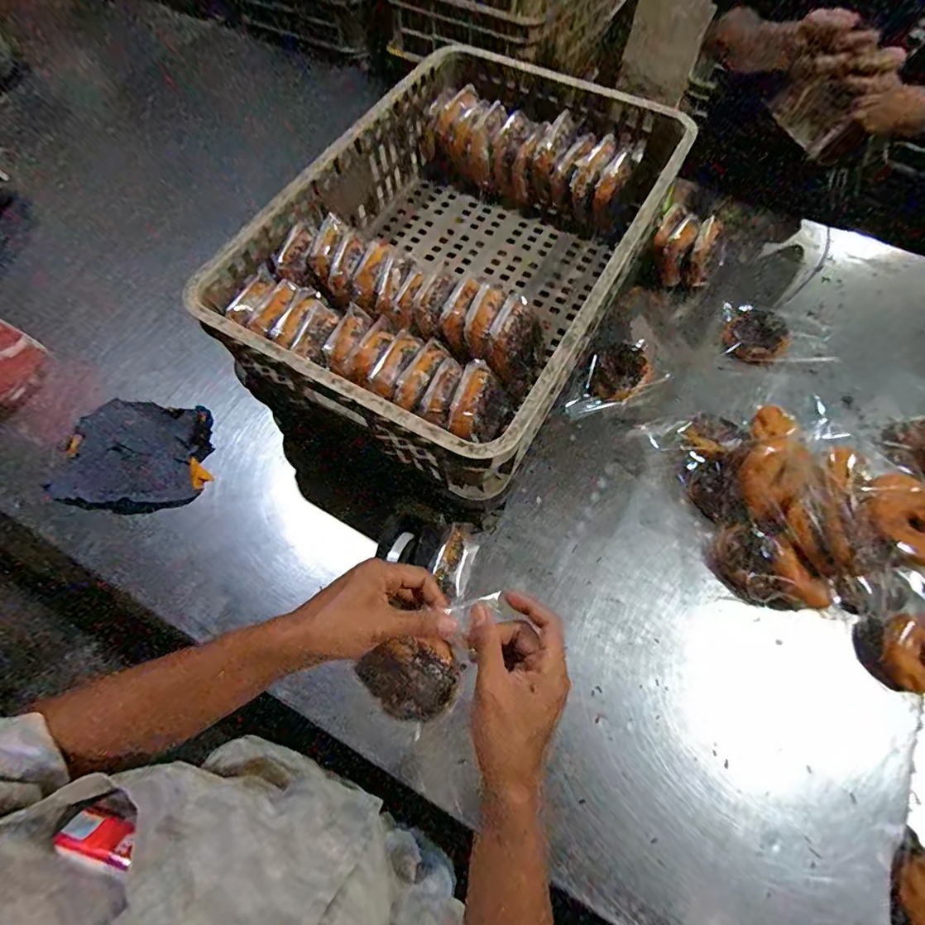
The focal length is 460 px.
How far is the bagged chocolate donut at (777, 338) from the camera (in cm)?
79.3
